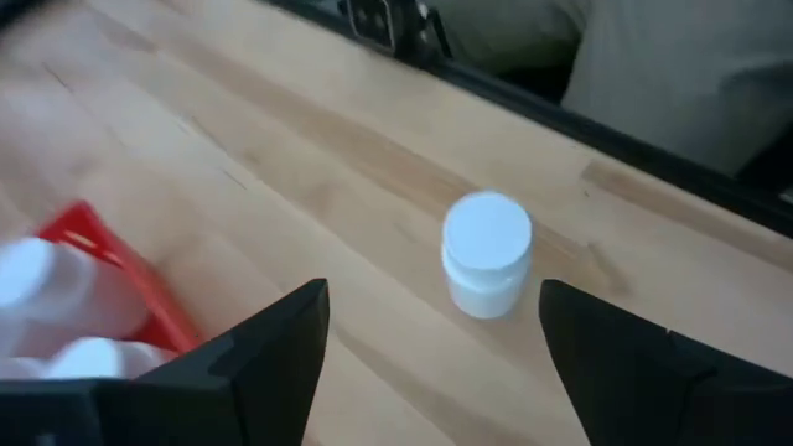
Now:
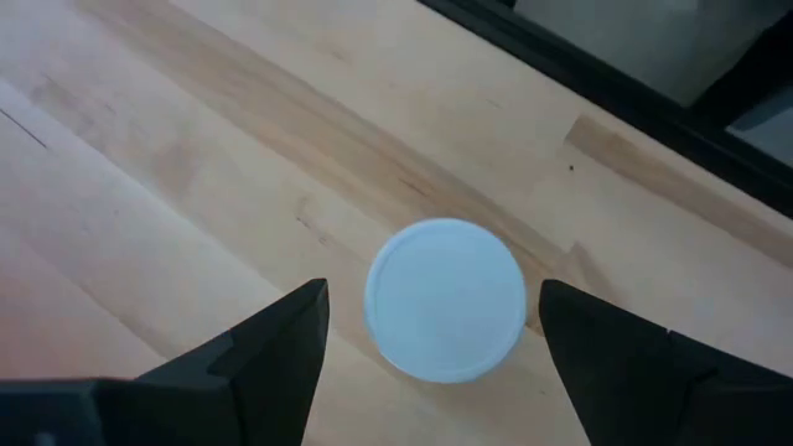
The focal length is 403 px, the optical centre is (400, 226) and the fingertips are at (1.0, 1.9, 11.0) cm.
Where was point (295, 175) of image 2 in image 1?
[395, 201]
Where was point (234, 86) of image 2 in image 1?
[357, 150]
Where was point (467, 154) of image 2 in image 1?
[510, 185]
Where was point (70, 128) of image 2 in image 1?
[257, 176]
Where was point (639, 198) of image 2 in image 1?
[639, 214]
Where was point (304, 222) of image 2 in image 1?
[401, 230]
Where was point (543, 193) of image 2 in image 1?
[565, 210]
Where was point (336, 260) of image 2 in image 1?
[422, 252]
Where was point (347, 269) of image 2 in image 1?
[429, 258]
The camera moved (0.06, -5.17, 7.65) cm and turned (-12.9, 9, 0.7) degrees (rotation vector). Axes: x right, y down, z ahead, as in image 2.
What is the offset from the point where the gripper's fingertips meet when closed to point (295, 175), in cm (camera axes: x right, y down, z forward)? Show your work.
In image 1: (395, 201)
Lens distortion: small
With the camera's turn undone = (395, 201) rotated by (12.9, -9, -0.7) degrees = (328, 106)
Parallax in y = 106 − 175 = -69 px
Pixels from centre = 106 − 226 = -120 px
Depth = (focal length × move down − pixels from centre × move ahead) / parallax = (403 × (-5.17) − (-120) × 7.65) / (-69) = (-2083.51 − (-918)) / (-69) = -1165.51 / (-69) = 16.9 cm
Right of the camera = (x − centre x) × depth / focal length = (295 − 400) × 16.9 / 403 = -4.4 cm
Down from the camera = (y − centre y) × depth / focal length = (175 − 226) × 16.9 / 403 = -2.1 cm
From the fingertips = (right, down, depth) − fingertips = (-4.4, -2.1, 16.9) − (1.0, 1.9, 11.0) = (-5.4, -4.0, 5.9) cm
Between the fingers? no
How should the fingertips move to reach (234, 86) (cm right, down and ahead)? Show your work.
In image 1: (357, 150)
Lens distortion: small
With the camera's turn undone = (357, 150) rotated by (12.9, -9, -0.7) degrees = (284, 47)
Parallax in x = 284 − 234 = 50 px
Pixels from centre = 284 − 400 = -116 px
Depth = (focal length × move right − pixels from centre × move ahead) / parallax = (403 × 0.06 − (-116) × 7.65) / 50 = (24.18 − (-887.4)) / 50 = 911.58 / 50 = 18.2 cm
Right of the camera = (x − centre x) × depth / focal length = (234 − 400) × 18.2 / 403 = -7.5 cm
Down from the camera = (y − centre y) × depth / focal length = (86 − 226) × 18.2 / 403 = -6.3 cm
From the fingertips = (right, down, depth) − fingertips = (-7.5, -6.3, 18.2) − (1.0, 1.9, 11.0) = (-8.5, -8.2, 7.2) cm
Between the fingers? no
